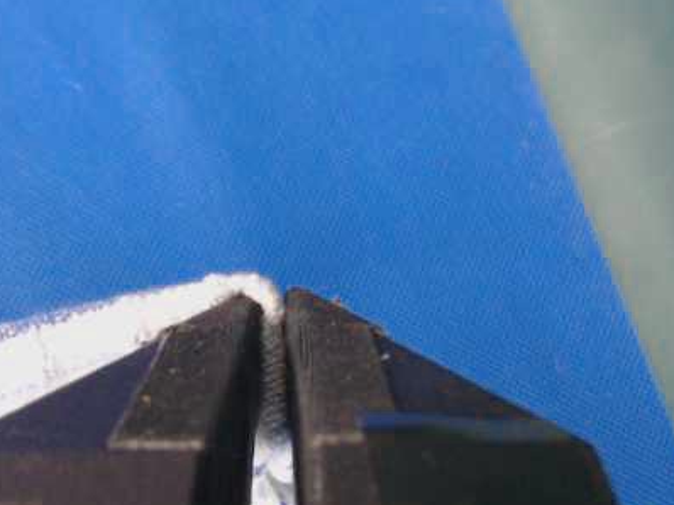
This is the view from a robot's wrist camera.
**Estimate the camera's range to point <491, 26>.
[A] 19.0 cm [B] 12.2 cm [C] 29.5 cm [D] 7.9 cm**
[C]

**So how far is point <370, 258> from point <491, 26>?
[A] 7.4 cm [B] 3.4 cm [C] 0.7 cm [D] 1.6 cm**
[A]

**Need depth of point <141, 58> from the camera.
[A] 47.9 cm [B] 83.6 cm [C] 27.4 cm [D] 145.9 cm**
[C]

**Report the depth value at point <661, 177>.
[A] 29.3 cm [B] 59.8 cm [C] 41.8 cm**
[A]

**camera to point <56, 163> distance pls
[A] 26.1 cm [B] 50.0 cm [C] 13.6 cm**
[A]

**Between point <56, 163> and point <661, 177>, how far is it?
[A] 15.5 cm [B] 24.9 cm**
[A]

